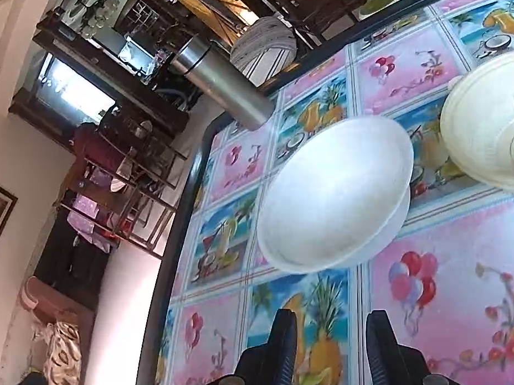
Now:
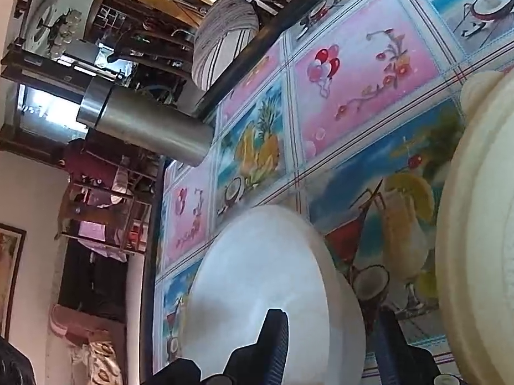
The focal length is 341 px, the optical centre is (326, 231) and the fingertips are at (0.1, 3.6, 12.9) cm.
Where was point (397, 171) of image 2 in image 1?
[431, 120]
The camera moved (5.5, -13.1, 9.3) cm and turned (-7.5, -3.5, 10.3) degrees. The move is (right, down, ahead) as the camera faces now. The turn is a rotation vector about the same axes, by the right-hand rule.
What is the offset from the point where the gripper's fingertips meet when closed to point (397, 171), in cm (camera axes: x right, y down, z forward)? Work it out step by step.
In image 1: (431, 120)
Lens distortion: too large to triangulate
Depth by eye ≈ 19.3 cm
Right of the camera ≈ 4.2 cm
Down from the camera ≈ -3.5 cm
Offset = (right, down, depth) - fingertips = (4.2, -3.5, 19.3) - (0.1, 3.6, 12.9) = (4.1, -7.1, 6.4) cm
Would the fingertips close on that exact spot? no
